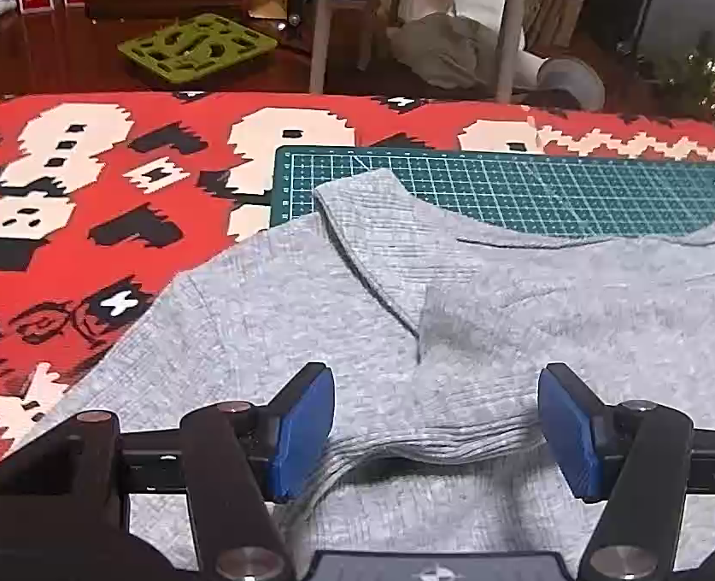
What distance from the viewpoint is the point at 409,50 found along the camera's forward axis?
1448mm

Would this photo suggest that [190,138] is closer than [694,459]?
No

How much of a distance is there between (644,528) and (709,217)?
304 mm

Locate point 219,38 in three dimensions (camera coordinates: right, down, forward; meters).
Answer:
(-0.346, -0.596, 1.429)

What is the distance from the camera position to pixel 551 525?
0.185 metres

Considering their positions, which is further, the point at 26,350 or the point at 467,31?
the point at 467,31

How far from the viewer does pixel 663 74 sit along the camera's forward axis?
4.767 feet

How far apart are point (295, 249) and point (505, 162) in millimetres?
138

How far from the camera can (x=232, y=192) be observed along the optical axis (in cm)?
30.6

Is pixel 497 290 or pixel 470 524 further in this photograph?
pixel 497 290

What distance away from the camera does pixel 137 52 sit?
1.361 m

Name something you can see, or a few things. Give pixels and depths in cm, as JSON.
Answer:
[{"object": "red patterned knit cloth", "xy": [98, 181], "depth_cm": 30.6}, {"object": "gridded green cutting mat", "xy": [508, 181], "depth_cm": 32.5}, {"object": "ribbed grey knit sweater", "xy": [611, 310], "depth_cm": 23.6}]

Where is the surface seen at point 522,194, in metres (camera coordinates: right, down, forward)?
(0.085, -0.049, 0.318)

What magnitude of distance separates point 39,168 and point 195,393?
0.179 m

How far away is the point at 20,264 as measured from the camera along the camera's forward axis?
260 millimetres

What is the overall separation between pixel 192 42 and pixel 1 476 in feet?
4.948

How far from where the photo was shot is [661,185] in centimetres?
33.2

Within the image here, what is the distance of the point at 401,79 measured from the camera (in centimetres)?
142.5
